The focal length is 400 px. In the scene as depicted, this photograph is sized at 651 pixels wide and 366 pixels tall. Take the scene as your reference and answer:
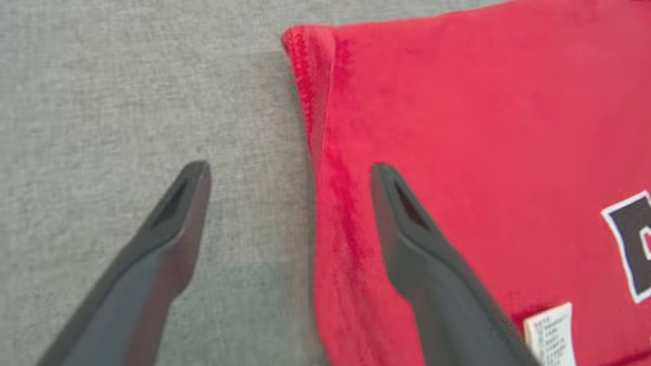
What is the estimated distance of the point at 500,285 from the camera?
166 millimetres

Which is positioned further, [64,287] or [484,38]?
[484,38]

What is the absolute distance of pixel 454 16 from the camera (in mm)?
199

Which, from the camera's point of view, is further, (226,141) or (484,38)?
(484,38)

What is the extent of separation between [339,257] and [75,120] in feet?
0.36

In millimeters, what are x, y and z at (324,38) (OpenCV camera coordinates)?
(0, -58, 158)

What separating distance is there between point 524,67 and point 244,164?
149 mm

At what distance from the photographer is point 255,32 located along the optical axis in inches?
6.50

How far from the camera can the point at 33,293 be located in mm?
119

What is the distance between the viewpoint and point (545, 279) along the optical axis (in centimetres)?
17.4

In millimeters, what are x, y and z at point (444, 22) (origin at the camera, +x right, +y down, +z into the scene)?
(58, -78, 195)

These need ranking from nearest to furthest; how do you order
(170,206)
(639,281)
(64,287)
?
(170,206)
(64,287)
(639,281)

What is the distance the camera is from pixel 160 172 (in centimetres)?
13.9

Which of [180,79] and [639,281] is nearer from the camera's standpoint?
[180,79]

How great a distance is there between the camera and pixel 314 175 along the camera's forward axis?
6.07 inches

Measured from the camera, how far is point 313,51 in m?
0.16

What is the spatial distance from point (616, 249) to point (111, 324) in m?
0.21

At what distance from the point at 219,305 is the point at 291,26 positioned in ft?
0.39

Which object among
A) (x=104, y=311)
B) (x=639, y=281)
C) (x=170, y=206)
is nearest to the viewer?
(x=104, y=311)

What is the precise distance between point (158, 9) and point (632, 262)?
0.772 ft

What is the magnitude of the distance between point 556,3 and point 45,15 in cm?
25.0

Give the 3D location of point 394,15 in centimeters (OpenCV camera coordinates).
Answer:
(3.3, -8.1, 19.0)

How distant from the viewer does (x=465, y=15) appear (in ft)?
0.66
